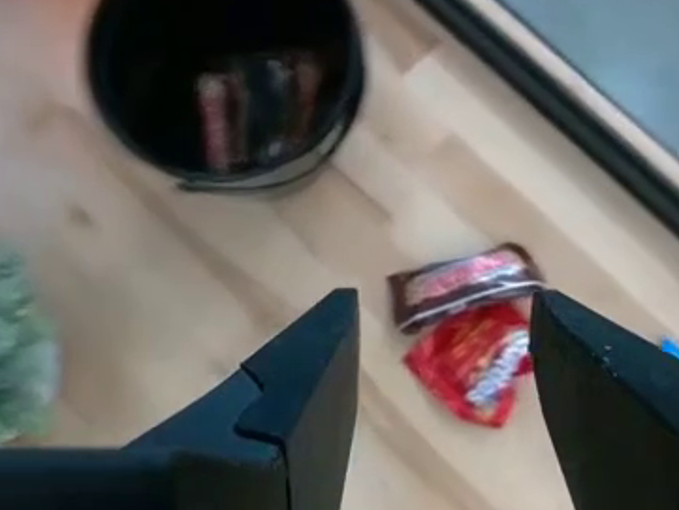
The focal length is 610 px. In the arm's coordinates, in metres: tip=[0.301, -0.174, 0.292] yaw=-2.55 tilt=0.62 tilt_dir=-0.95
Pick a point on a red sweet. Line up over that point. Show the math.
Red sweet: pixel (467, 328)
Spot straight below the gripper: (428, 364)
Error right in the picture ≈ 0.025 m
Error up in the picture ≈ 0.023 m
Picture right, in the arm's axes = (cos(yaw), sin(yaw)) = (cos(-2.55), sin(-2.55)) = (-0.830, -0.558)
Picture up, in the arm's axes = (-sin(yaw), cos(yaw)) = (0.558, -0.830)
Move = error right × picture right + error up × picture up = 0.025 × (-0.830, -0.558) + 0.023 × (0.558, -0.830) = (-0.008, -0.033) m
Target = tip + move = (0.301, -0.174) + (-0.008, -0.033) = (0.293, -0.207) m
Length of the move = √((-0.008)² + (-0.033)²) = 0.034 m
Lined up already (within 0.02 m)? 0.034 ≥ 0.02, so no
